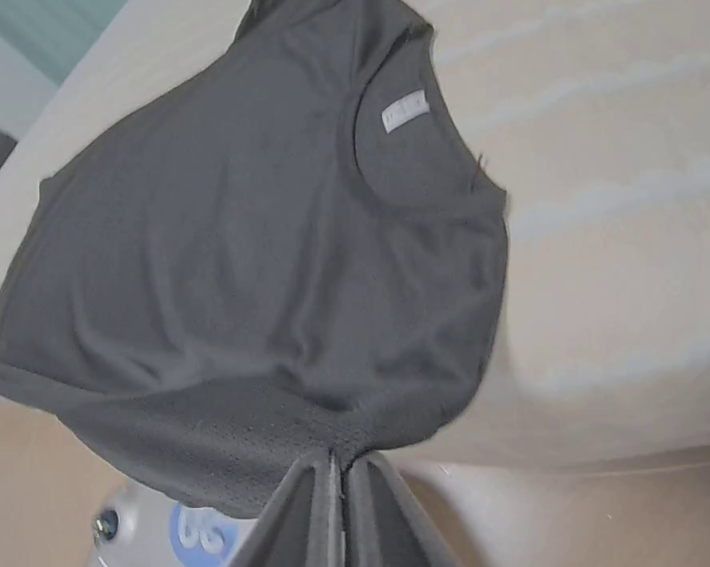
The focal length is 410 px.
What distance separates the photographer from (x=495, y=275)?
18.6cm

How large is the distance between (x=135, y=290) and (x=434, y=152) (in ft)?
0.805

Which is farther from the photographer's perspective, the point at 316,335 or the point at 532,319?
the point at 316,335

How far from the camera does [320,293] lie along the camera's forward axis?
21.9 centimetres

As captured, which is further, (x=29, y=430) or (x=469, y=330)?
(x=29, y=430)

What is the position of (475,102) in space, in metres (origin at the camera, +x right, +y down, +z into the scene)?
(0.075, -0.109, 0.235)

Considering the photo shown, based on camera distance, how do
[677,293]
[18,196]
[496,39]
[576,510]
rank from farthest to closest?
[18,196] → [576,510] → [496,39] → [677,293]

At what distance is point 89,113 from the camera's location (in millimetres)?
621

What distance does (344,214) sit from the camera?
9.48 inches

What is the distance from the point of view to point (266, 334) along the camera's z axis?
223mm

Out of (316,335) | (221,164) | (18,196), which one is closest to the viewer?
(316,335)

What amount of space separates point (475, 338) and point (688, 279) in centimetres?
9.7

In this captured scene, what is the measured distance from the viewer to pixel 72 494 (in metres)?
0.859

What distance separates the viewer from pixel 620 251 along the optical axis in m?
0.164

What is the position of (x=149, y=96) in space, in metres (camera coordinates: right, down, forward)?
(-0.284, -0.255, 0.495)

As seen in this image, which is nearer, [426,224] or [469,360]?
[469,360]

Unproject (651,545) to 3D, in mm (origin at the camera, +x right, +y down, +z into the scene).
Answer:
(346, 311, 385)

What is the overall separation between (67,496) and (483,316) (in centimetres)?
117.3

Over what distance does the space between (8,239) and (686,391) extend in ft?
2.736

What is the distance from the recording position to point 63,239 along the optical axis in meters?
0.414

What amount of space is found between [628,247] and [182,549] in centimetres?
46.3

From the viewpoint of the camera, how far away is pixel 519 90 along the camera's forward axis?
22.3 cm

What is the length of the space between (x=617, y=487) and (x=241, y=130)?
578mm
